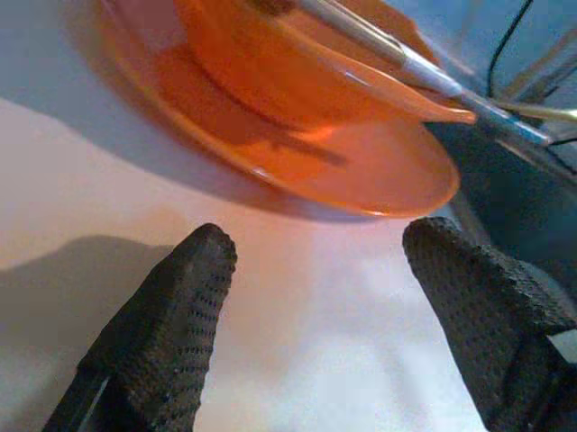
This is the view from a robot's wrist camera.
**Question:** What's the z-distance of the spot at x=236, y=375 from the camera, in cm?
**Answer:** 9.7 cm

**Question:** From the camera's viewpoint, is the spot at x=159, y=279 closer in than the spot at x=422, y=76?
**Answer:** yes

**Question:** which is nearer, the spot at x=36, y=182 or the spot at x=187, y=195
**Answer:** the spot at x=36, y=182

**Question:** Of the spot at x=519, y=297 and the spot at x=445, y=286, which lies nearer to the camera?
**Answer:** the spot at x=519, y=297

